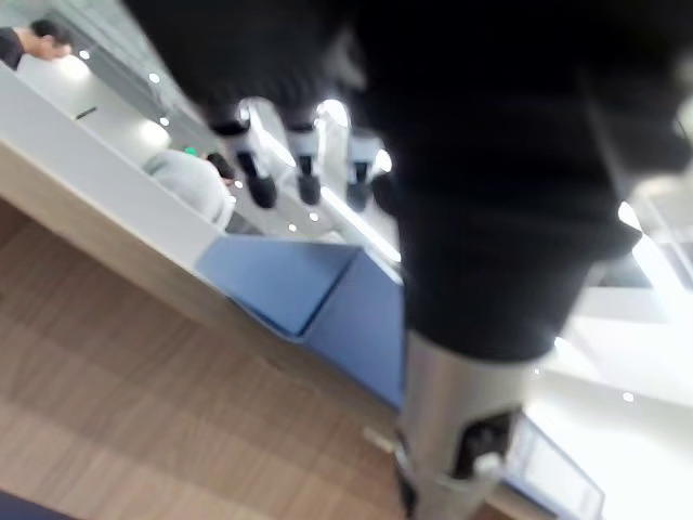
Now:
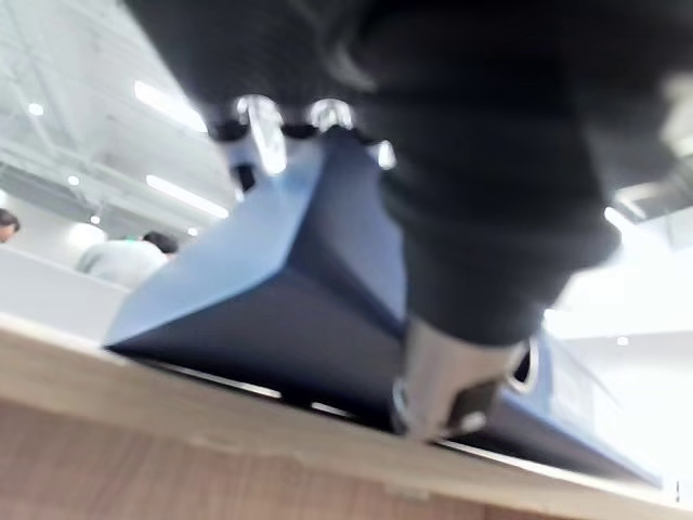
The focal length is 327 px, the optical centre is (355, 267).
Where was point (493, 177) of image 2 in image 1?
on the gripper
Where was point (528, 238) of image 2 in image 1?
on the gripper
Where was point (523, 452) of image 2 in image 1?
hidden
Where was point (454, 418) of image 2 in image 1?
on the gripper
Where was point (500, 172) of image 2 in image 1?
on the gripper
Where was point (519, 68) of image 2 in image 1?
on the gripper
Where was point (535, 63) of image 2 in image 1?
on the gripper
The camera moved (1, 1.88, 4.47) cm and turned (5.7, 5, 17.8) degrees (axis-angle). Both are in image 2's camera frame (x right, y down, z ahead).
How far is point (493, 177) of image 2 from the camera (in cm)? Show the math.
In image 1: it moves with the camera, so can't triangulate
Estimated depth ≈ 4.9 cm
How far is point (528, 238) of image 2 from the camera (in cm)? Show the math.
In image 1: it moves with the camera, so can't triangulate
Estimated depth ≈ 5.2 cm
